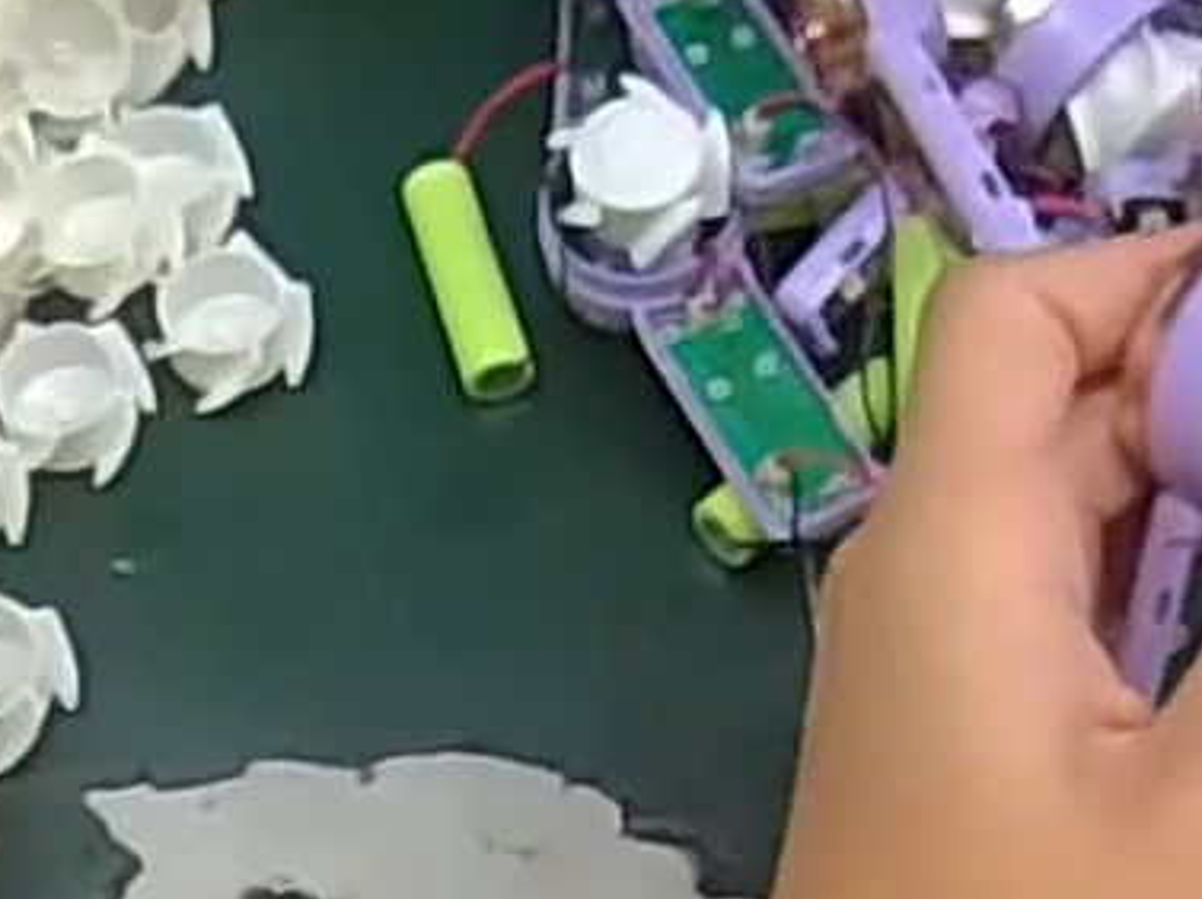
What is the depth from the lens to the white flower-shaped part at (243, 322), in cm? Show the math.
Edges: (234, 233), (234, 403)
Real span parallel to the image plane ~ 3.3 cm
Span in the image = 403 - 233 = 170 px
Focal length ~ 2250 px
Depth = focal length * real span / span in the image = 2250 * 3.3 / 170 = 43.7 cm
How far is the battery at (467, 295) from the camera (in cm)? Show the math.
Edges: (430, 160), (507, 401)
Real span parallel to the image plane ~ 5.0 cm
Span in the image = sqrt((507 - 430)**2 + (401 - 160)**2) = 253 px
Depth = focal length * real span / span in the image = 2250 * 5.0 / 253 = 44.5 cm
